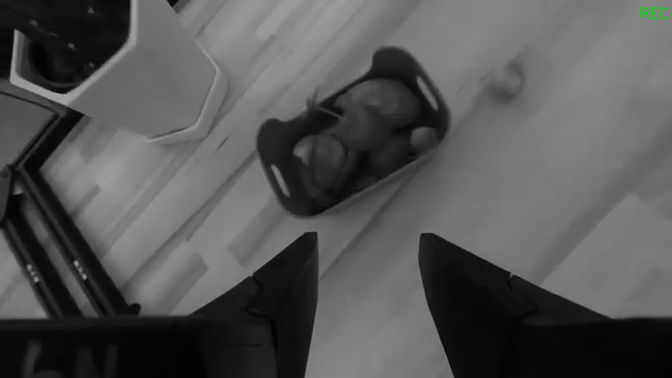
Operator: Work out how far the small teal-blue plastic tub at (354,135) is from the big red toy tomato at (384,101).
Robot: Straight-line distance, the small teal-blue plastic tub at (354,135) to the big red toy tomato at (384,101): 41 mm.
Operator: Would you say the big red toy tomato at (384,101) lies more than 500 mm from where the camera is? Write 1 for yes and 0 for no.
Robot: 0
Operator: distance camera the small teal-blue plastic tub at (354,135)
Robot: The scene depth at the small teal-blue plastic tub at (354,135) is 273 mm.
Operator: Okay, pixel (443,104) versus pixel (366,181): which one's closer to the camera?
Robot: Between pixel (443,104) and pixel (366,181), the lens is nearest to pixel (443,104).
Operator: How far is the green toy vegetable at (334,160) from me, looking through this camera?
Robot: The distance from the camera to the green toy vegetable at (334,160) is 294 mm.
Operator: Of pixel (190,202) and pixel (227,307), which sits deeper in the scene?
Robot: Measured from the camera, the farther of pixel (190,202) and pixel (227,307) is pixel (190,202).
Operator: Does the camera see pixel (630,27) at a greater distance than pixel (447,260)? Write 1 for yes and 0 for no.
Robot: 1
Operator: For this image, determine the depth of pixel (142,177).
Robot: In this image, the depth of pixel (142,177) is roughly 405 mm.
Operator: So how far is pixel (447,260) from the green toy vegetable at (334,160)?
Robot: In the real scene, pixel (447,260) and the green toy vegetable at (334,160) are separated by 215 mm, point to point.
